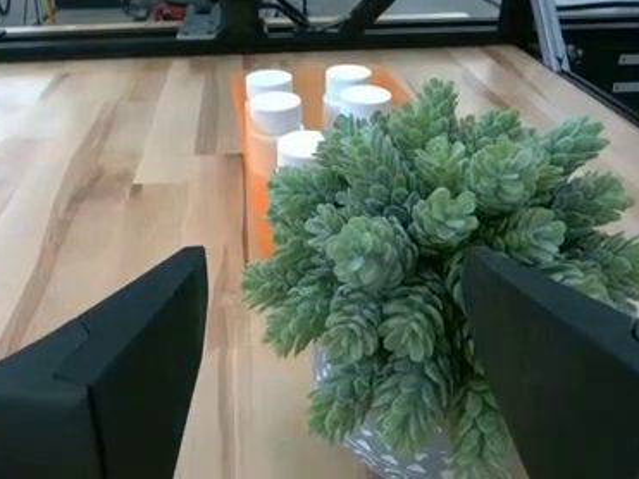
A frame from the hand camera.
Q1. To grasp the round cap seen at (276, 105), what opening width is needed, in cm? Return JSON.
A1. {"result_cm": 2.7}

